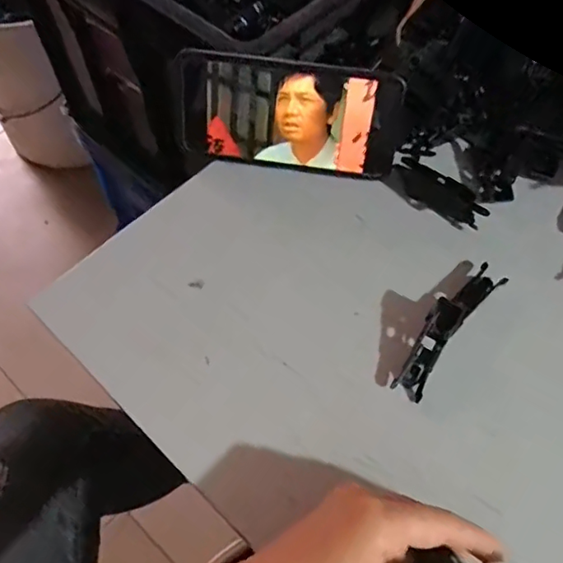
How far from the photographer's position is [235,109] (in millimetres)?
422

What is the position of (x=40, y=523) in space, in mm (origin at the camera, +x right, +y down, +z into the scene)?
(-192, 193, 441)

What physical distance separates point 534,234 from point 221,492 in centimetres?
28.4

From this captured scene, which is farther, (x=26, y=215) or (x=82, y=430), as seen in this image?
(x=26, y=215)

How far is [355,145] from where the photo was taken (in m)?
0.421

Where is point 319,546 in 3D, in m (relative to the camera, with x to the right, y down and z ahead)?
(0.018, 0.125, 0.261)

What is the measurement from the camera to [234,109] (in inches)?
16.62

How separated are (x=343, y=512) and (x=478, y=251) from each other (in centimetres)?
22.2

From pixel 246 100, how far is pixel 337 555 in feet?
1.029

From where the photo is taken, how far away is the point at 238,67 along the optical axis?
1.328 feet

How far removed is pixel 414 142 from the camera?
460 millimetres

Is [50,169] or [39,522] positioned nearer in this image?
[39,522]

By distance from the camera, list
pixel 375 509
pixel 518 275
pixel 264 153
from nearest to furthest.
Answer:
1. pixel 375 509
2. pixel 518 275
3. pixel 264 153

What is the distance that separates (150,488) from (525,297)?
35.5cm

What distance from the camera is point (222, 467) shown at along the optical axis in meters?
0.328

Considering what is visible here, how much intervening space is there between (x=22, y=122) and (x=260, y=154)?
0.832 metres

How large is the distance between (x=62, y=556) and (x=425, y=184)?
418 millimetres

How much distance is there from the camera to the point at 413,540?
261 millimetres

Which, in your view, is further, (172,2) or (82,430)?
(172,2)

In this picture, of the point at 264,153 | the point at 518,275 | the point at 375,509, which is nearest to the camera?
the point at 375,509

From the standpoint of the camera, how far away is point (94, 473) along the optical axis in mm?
469

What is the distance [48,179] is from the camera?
110.9cm

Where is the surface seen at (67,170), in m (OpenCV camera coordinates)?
(-0.426, -0.220, 1.100)
